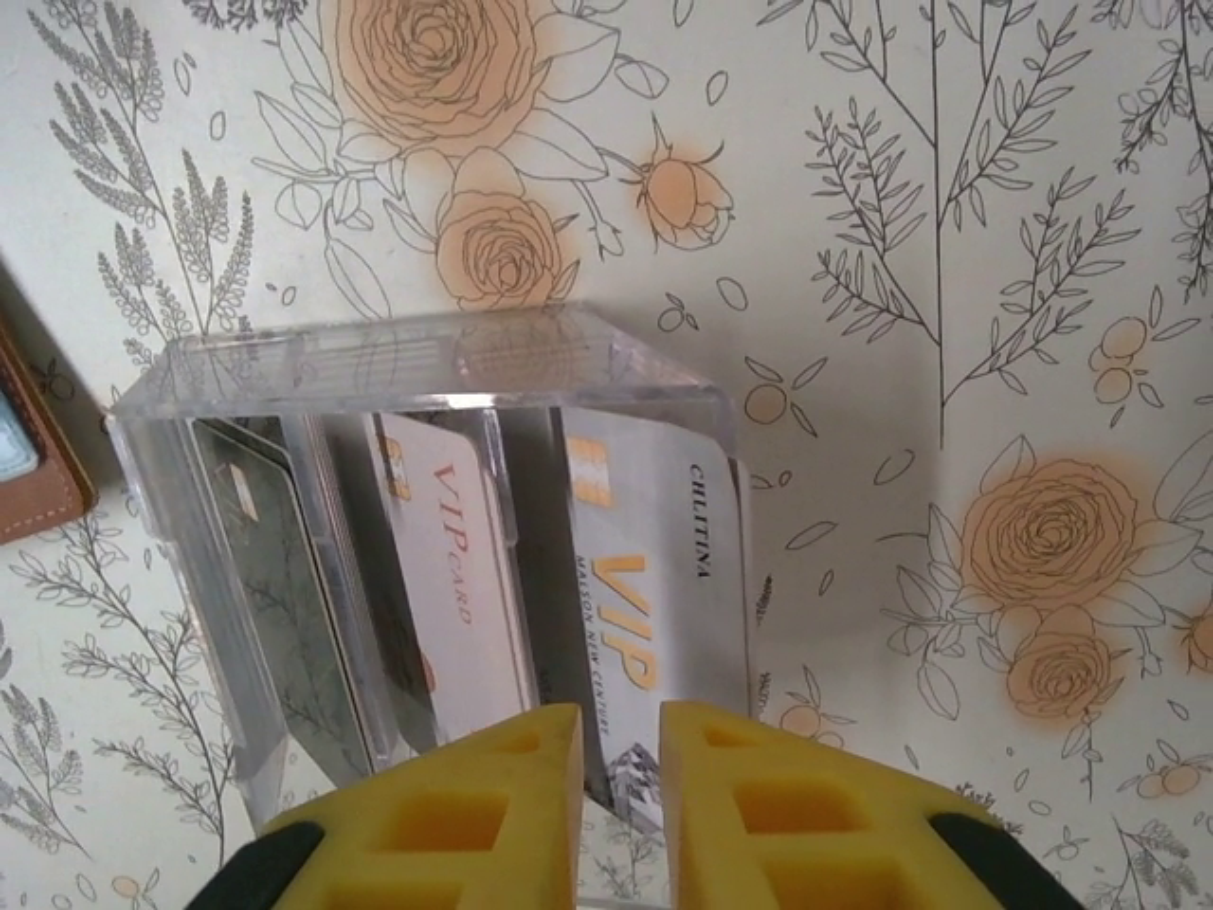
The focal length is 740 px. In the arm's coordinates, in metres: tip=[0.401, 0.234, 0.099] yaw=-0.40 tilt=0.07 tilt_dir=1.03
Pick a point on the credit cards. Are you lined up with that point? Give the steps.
Credit cards: pixel (654, 571)
Spot straight below the gripper: (616, 607)
Error right in the image ~ 0.006 m
Error up in the image ~ 0.009 m
Image right, in the arm's axes = (cos(yaw), sin(yaw)) = (cos(-0.40), sin(-0.40)) = (0.921, -0.389)
Image up, in the arm's axes = (-sin(yaw), cos(yaw)) = (0.389, 0.921)
Move = error right * image right + error up * image up = 0.006 * (0.921, -0.389) + 0.009 * (0.389, 0.921) = (0.009, 0.006) m
New position = tip + move = (0.401, 0.234) + (0.009, 0.006) = (0.410, 0.240) m
Length of the move = sqrt(0.009**2 + 0.006**2) = 0.011 m
Lined up (within 0.02 m)? 0.011 < 0.02, so yes
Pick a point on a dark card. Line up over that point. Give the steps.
Dark card: pixel (285, 571)
Spot straight below the gripper: (616, 607)
Error right in the image ~ -0.063 m
Error up in the image ~ -0.004 m
Image right, in the arm's axes = (cos(yaw), sin(yaw)) = (cos(-0.40), sin(-0.40)) = (0.921, -0.389)
Image up, in the arm's axes = (-sin(yaw), cos(yaw)) = (0.389, 0.921)
Move = error right * image right + error up * image up = -0.063 * (0.921, -0.389) + (-0.004) * (0.389, 0.921) = (-0.060, 0.021) m
New position = tip + move = (0.401, 0.234) + (-0.060, 0.021) = (0.341, 0.255) m
Length of the move = sqrt((-0.060)**2 + 0.021**2) = 0.064 m
Lined up before moving (within 0.02 m)? 0.064 >= 0.02, so no
